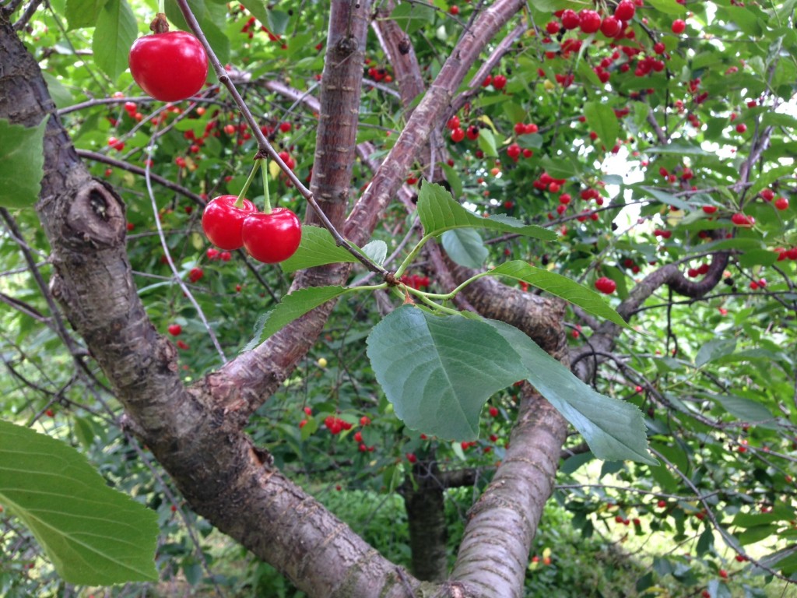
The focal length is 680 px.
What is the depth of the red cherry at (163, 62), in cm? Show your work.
Edges: (128, 66), (208, 66)
Actual size ≈ 2.4 cm
Apparent size = 208 − 128 = 80 px
Distance = focal length × actual size / apparent size = 680 × 2.4 / 80 = 20.4 cm
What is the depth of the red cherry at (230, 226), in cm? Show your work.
Edges: (236, 196), (215, 247)
Actual size ≈ 2.0 cm
Apparent size = √((236 − 215)² + (247 − 196)²) = 55 px
Distance = focal length × actual size / apparent size = 680 × 2.0 / 55 = 24.7 cm
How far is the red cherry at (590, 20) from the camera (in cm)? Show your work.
Edges: (590, 9), (590, 34)
Actual size ≈ 2.3 cm
Apparent size = 34 − 9 = 25 px
Distance = focal length × actual size / apparent size = 680 × 2.3 / 25 = 62.6 cm
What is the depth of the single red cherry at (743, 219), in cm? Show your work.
Edges: (731, 218), (755, 221)
Actual size ≈ 2.4 cm
Apparent size = √((755 − 731)² + (221 − 218)²) = 24 px
Distance = focal length × actual size / apparent size = 680 × 2.4 / 24 = 68.0 cm
